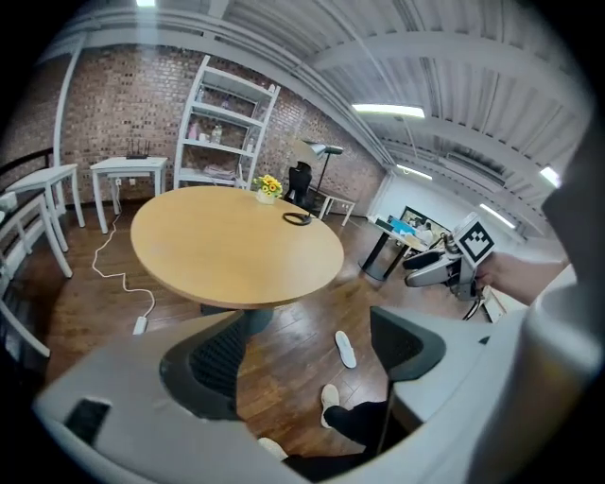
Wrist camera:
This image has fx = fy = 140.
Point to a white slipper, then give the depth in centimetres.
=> <347, 349>, 95.2 centimeters
